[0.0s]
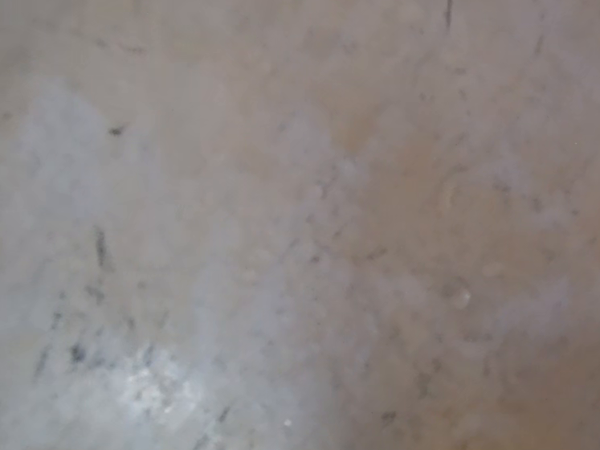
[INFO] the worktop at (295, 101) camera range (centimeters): 9.8
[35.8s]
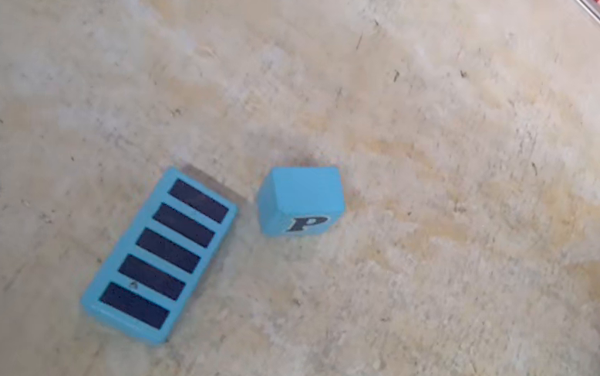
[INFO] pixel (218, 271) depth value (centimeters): 22.3
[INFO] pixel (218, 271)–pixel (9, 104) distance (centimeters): 9.0
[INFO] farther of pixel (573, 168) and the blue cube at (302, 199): pixel (573, 168)
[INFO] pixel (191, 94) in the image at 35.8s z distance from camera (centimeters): 25.0
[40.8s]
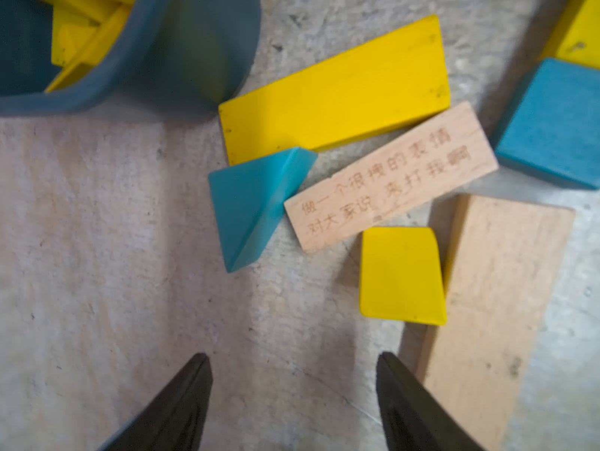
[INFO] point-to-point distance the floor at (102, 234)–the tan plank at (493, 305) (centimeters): 22.1
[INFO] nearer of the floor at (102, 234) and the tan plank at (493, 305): tan plank
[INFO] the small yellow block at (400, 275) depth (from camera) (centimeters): 9.8
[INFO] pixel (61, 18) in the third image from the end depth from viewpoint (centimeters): 10.7
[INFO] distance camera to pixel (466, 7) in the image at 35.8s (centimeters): 33.5
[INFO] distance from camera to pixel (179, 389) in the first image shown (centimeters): 10.7
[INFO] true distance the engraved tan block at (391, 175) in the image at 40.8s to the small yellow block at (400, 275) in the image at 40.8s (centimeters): 3.6
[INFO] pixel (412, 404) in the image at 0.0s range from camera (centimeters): 9.6
